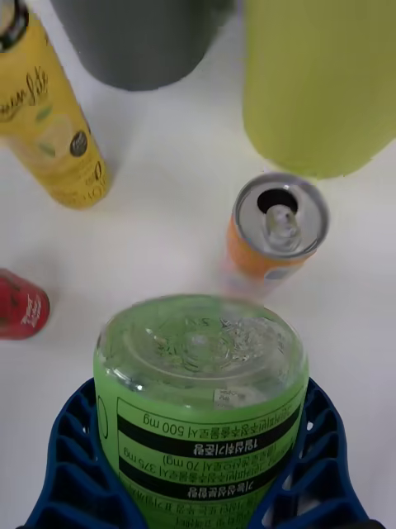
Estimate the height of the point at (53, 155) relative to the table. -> About 8.4 centimetres
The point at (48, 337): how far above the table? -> About 0.0 centimetres
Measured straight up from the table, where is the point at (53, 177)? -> About 5.8 centimetres
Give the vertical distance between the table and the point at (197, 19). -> About 5.5 centimetres
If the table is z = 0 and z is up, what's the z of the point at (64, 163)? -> About 7.1 centimetres
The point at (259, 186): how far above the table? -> About 13.1 centimetres
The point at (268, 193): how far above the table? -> About 13.0 centimetres
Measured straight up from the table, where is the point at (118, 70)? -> About 2.6 centimetres
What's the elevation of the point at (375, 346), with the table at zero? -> About 0.0 centimetres
